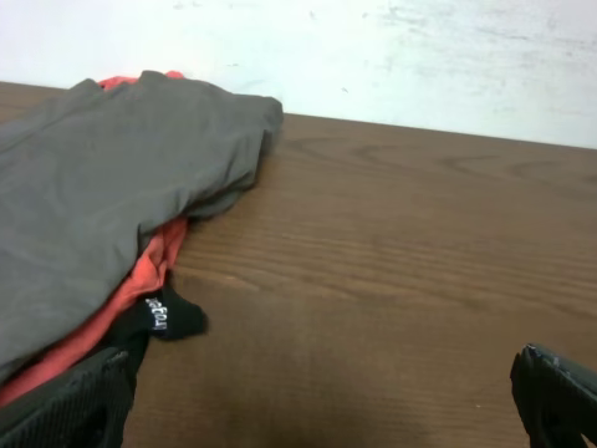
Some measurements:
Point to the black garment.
x=168, y=316

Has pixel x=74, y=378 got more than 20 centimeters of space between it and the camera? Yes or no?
No

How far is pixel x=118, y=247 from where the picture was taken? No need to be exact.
Approx. 26 centimeters

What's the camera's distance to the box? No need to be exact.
This photo doesn't show any box.

